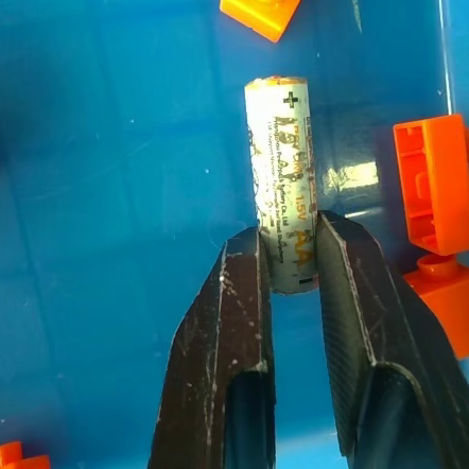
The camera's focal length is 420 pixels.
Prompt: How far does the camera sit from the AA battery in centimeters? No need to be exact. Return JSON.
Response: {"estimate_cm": 9}

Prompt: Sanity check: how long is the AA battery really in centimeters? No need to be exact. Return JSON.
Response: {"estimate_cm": 5}

